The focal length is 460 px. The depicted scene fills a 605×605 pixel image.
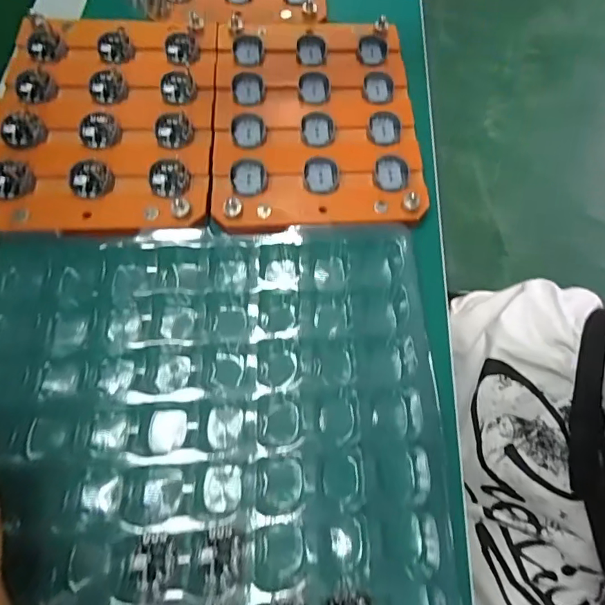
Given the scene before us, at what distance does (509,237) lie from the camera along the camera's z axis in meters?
1.14

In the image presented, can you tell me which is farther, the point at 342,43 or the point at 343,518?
the point at 342,43

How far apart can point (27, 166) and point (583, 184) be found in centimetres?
123.4

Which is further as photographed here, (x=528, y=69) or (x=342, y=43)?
(x=528, y=69)

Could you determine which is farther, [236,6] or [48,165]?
[236,6]

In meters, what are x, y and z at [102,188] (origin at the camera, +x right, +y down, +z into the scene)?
(-0.130, -0.077, 0.312)

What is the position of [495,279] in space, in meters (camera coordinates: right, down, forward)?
(0.484, -0.059, 1.117)

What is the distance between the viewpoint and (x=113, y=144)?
0.33 metres

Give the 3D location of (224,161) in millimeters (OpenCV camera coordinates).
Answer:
(-54, -101, 324)

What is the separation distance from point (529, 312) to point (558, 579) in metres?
0.20

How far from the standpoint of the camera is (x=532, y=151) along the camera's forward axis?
3.802ft

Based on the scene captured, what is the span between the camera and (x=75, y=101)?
33.7cm

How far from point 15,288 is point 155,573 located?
186 mm

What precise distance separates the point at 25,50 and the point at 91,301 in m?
0.21

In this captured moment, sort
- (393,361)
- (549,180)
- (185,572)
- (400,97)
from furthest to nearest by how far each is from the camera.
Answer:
1. (549,180)
2. (400,97)
3. (393,361)
4. (185,572)

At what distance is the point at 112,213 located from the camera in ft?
1.02

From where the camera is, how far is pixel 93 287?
0.31 meters

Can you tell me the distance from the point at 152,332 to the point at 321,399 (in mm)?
113

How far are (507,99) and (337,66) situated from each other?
1.05 meters

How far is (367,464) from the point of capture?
262mm

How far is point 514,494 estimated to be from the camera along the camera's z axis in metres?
0.38

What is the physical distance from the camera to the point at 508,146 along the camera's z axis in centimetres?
116.7

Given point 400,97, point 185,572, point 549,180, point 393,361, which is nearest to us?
point 185,572
